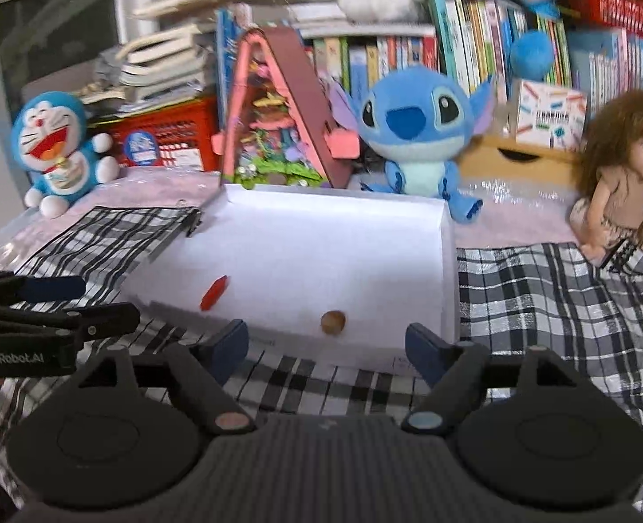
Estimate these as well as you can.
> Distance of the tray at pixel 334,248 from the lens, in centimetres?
35.8 cm from the camera.
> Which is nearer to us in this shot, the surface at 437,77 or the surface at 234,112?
The surface at 437,77 is closest.
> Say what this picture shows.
A robot gripper faces a shallow white box holding a small red object and a small brown object, with plush toys and books behind it.
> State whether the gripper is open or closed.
The gripper is open.
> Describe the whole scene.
A shallow white box with a small red item and a round brown item in it sits on a black and white checked cloth. Behind it are a blue Doraemon toy, a Stitch plush, a doll, a pink triangular toy, red baskets and rows of books. Dark gripper parts fill the bottom of the view.
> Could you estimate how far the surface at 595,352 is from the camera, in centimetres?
Somewhere near 21.6 cm.
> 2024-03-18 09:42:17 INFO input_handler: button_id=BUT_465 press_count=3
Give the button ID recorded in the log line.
BUT_465
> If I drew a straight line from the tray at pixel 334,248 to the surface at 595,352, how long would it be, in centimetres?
It comes to 29.3 cm.
